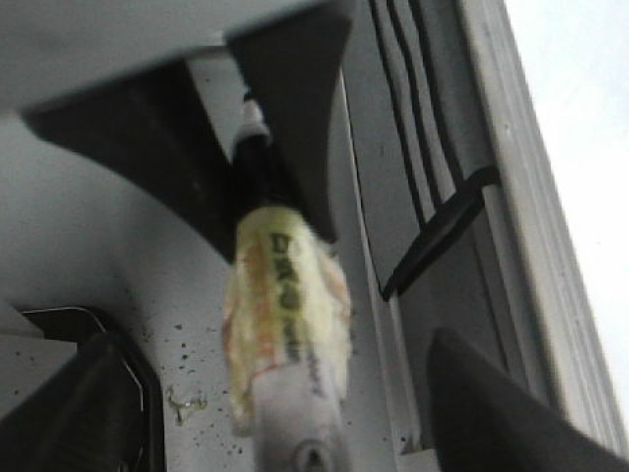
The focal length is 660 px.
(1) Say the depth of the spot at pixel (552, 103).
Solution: About 286 mm.
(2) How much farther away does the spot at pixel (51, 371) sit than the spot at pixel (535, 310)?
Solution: About 499 mm.
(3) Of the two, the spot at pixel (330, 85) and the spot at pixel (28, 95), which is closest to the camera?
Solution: The spot at pixel (28, 95).
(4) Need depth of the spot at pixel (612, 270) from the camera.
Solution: About 257 mm.
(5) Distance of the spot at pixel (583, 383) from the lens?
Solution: About 254 mm.
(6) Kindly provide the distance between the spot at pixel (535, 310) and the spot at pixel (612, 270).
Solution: About 33 mm.
